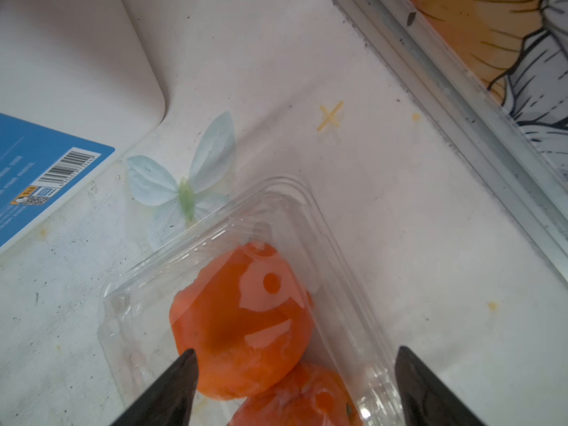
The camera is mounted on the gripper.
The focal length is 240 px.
[INFO] depth reading for the spot at x=539, y=315: 137 mm
[INFO] the spot at x=383, y=109 distance to camera: 171 mm
[INFO] distance the spot at x=231, y=339 to the spot at x=405, y=102: 180 mm
[INFO] the spot at x=405, y=102 camera range: 168 mm
[INFO] the spot at x=231, y=339 depth (from camera): 117 mm
[INFO] measured depth of the spot at x=366, y=290: 164 mm
[INFO] the spot at x=236, y=162 camera depth: 196 mm
